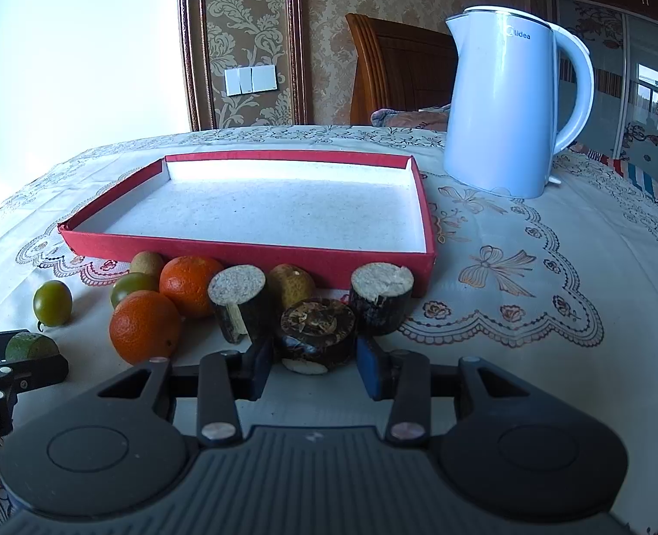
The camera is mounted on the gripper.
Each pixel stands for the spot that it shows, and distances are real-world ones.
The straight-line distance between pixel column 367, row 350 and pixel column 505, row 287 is 14.9cm.
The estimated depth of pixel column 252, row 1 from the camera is 74.8cm.
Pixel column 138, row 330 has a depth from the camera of 13.9cm.
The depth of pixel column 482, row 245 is 25.2cm.
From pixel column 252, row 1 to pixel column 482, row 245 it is 103.6cm.
